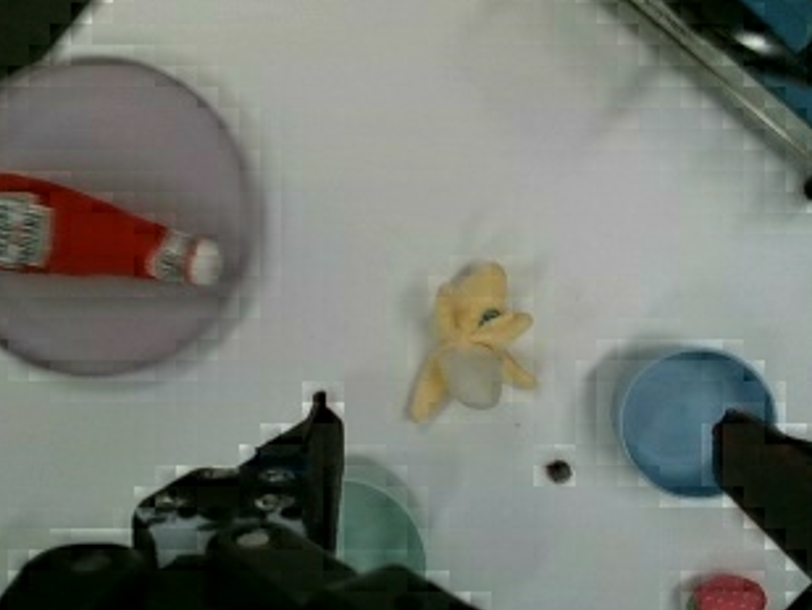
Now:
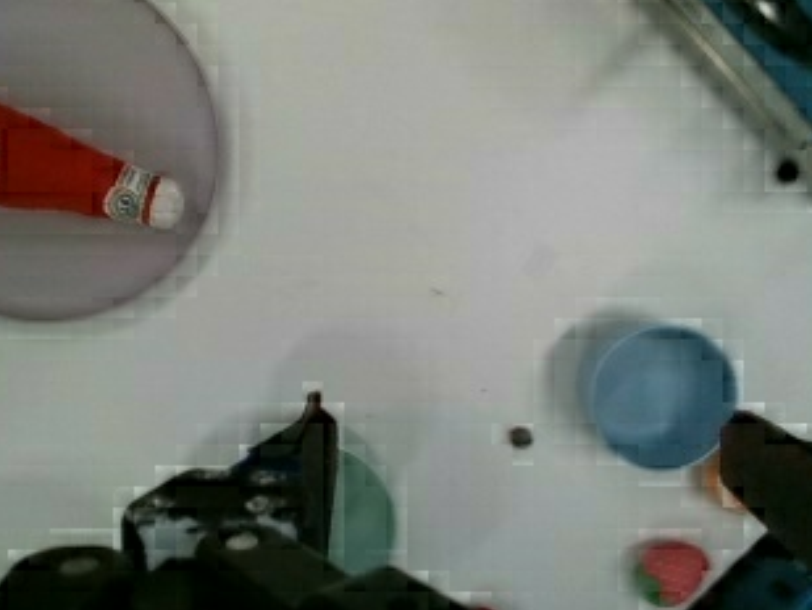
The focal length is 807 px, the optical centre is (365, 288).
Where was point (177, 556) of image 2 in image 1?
on the gripper
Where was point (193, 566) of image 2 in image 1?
on the gripper
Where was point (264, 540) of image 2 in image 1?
on the gripper
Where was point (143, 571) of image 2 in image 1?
on the gripper
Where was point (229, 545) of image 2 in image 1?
on the gripper
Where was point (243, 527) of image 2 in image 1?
on the gripper
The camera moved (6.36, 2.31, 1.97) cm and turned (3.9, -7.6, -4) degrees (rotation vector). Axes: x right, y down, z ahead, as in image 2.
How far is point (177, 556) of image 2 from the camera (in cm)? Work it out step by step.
Match in image 1: it moves with the camera, so can't triangulate
Estimated depth ≈ 10.3 cm
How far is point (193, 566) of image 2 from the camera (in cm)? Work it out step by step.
Match in image 1: it moves with the camera, so can't triangulate
Estimated depth ≈ 10.3 cm
